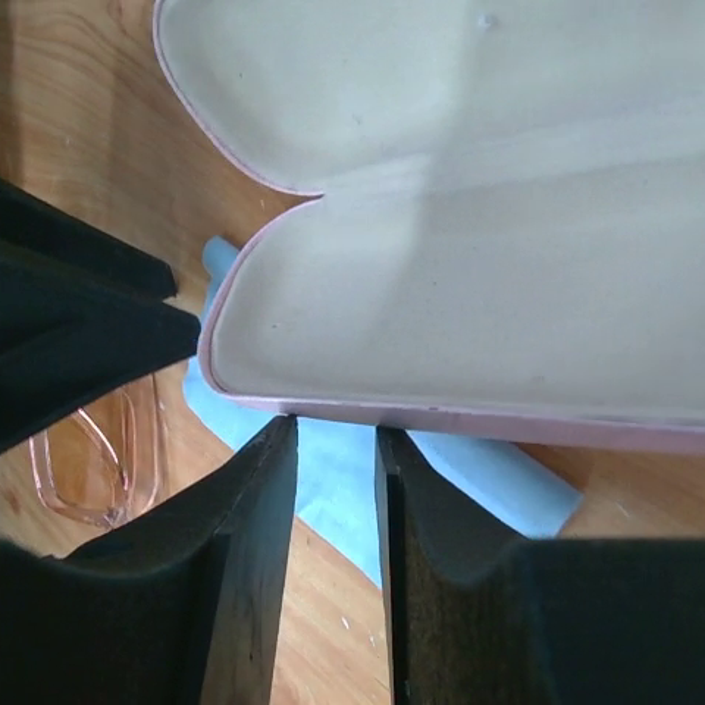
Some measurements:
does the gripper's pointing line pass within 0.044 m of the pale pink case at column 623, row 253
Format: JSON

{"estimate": false}

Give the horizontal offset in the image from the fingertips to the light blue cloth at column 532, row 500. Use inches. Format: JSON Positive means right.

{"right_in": 1.9}

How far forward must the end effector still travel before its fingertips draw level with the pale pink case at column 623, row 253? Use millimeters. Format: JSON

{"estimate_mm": 12}

